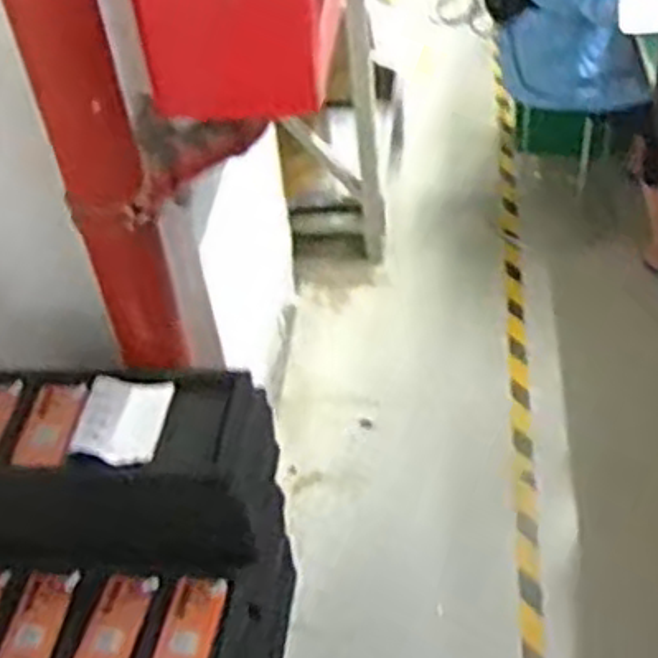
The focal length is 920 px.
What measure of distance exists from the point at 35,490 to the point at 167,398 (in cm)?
24.8

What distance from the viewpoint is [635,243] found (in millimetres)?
2727

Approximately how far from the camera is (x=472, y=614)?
1750 millimetres

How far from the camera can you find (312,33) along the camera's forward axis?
1.335 meters

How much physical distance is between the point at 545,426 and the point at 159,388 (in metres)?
0.962

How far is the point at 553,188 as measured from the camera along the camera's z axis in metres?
2.825

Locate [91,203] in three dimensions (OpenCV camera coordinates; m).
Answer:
(-0.373, -0.197, 1.486)

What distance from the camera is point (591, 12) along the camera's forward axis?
6.634ft

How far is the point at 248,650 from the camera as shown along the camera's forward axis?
1484 millimetres

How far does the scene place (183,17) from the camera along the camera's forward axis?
134.0 cm

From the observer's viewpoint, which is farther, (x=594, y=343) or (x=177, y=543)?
(x=594, y=343)

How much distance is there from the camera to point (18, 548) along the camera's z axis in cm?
146.3

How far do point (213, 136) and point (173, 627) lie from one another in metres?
0.751

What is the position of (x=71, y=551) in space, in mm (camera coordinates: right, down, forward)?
(-395, 344, 1446)

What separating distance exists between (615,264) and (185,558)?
1837 mm

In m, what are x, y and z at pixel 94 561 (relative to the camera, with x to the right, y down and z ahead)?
(-0.358, 0.357, 1.437)

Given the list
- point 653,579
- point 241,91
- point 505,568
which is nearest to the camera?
point 241,91

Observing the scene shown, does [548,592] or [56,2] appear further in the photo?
[548,592]

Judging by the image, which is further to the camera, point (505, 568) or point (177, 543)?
point (505, 568)

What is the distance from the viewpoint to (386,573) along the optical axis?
6.168 ft

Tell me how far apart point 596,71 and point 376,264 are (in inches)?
31.32

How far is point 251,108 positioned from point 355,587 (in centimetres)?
99.2

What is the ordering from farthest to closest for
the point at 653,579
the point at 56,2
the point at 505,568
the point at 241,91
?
the point at 653,579, the point at 505,568, the point at 241,91, the point at 56,2
